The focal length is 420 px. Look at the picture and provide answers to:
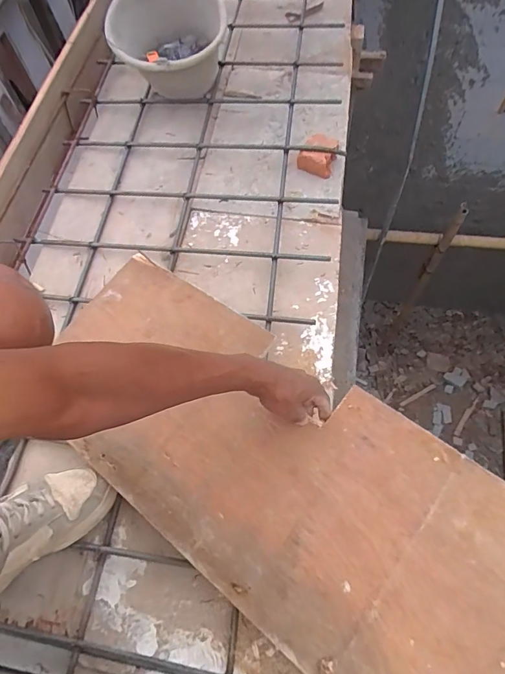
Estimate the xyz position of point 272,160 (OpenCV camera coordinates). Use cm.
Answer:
(4.6, -39.8, 94.9)

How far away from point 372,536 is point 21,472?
0.534 meters

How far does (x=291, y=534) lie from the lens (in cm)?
52.8

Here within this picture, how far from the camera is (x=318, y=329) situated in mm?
774

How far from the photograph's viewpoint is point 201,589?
0.589 meters

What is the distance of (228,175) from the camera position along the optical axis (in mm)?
951

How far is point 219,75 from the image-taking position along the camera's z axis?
3.415 feet

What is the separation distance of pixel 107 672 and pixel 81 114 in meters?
1.134

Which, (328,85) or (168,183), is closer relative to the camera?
(168,183)

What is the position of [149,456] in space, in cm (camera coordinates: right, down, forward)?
(-14.8, 17.1, 60.1)

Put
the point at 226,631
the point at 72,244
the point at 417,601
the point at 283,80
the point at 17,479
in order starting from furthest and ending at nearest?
the point at 283,80 > the point at 72,244 > the point at 17,479 > the point at 226,631 > the point at 417,601

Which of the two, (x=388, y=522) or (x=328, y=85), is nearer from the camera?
(x=388, y=522)

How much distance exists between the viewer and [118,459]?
0.604 meters

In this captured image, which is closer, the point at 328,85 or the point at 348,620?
the point at 348,620

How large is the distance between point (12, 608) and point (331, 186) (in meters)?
0.937

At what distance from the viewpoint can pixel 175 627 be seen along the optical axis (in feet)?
1.865

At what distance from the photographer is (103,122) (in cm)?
105.6

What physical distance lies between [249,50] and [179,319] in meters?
0.915

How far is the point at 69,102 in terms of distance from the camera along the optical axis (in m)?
1.005

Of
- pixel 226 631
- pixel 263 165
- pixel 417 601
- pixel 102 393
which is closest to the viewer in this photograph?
pixel 102 393

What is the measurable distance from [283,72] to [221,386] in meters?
0.970

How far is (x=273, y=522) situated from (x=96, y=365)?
0.335 m

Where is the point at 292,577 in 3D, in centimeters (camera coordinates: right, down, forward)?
(4.8, 29.2, 51.1)
